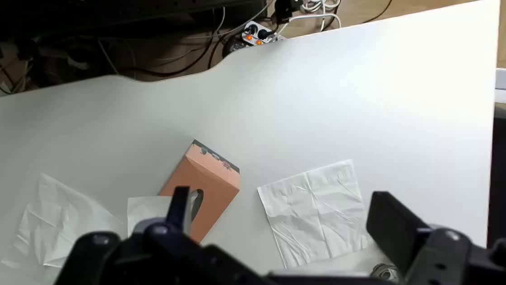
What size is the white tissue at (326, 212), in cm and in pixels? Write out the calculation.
Physical size ≈ 20.6 cm
Edge pixels: (271, 228), (362, 202)
Apparent size = √((362 - 271)² + (228 - 202)²) = 95 px
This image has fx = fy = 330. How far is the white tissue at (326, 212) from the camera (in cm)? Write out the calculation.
Depth = focal length · physical size / apparent size = 330 · 20.6 / 95 = 71.6 cm
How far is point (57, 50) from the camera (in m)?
0.675
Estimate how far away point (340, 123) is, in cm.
68.2
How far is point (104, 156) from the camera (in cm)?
72.0
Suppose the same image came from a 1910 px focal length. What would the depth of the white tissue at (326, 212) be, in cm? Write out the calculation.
Depth = focal length · physical size / apparent size = 1910 · 20.6 / 95 = 414.2 cm
